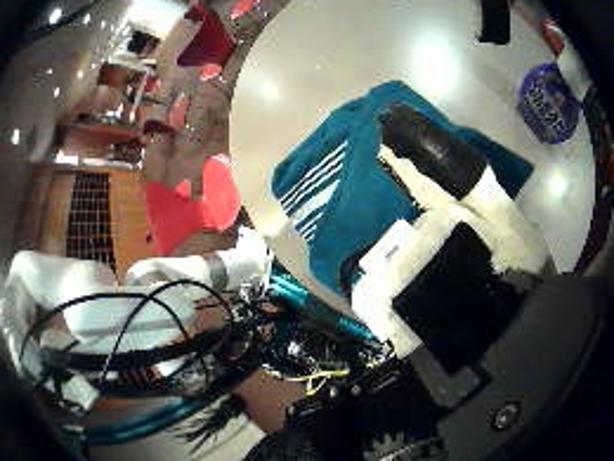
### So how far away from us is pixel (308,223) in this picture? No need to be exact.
23 cm

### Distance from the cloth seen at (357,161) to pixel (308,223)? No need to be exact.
11 cm

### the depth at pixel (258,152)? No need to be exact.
38 cm

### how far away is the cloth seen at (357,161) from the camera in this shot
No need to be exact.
15 cm

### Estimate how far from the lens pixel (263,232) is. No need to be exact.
39 cm

